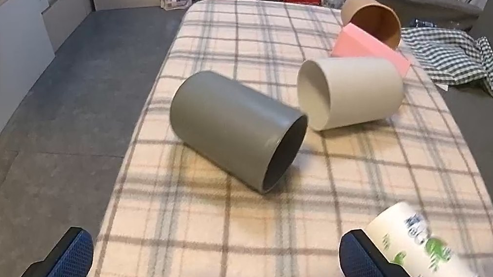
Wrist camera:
The brown cup at 371,21 is where the grey cup at 239,136 needs to go. Does it have to move closer to the camera or farther from the camera?
Answer: Farther
Tell me whether the brown cup at 371,21 has to head closer to the camera or farther from the camera to reach the cream cup at 349,92.
Answer: Closer
From the camera's view, to reach the brown cup at 371,21, which way must the grey cup at 239,136 travel horizontally?
Answer: Right
From the camera's view, does the grey cup at 239,136 sit to the right or to the left of the cream cup at 349,92?
Answer: Left
Fingers open to 13 cm. Is the grey cup at 239,136 narrow enough for them? (Y/N)
Answer: Y
Considering only the image's vertical axis, to reach the grey cup at 239,136, which way does the cream cup at 349,92 need to move?
Answer: Down
